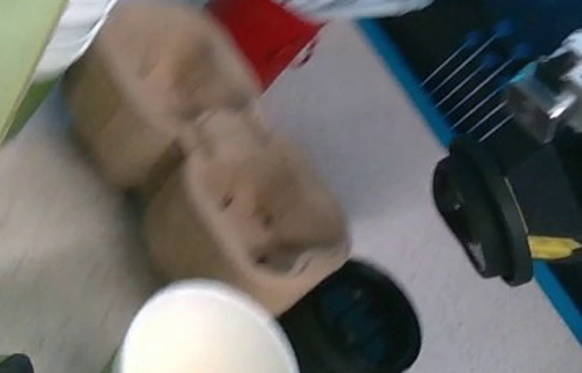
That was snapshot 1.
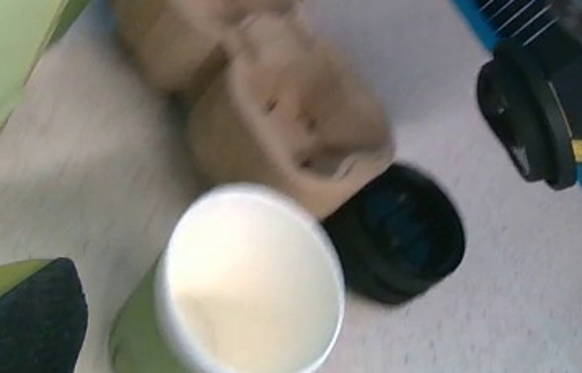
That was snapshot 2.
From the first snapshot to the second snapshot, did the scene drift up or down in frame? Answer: Up.
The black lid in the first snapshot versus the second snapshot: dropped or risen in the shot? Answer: Dropped.
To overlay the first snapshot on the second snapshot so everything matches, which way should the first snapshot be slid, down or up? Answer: Up.
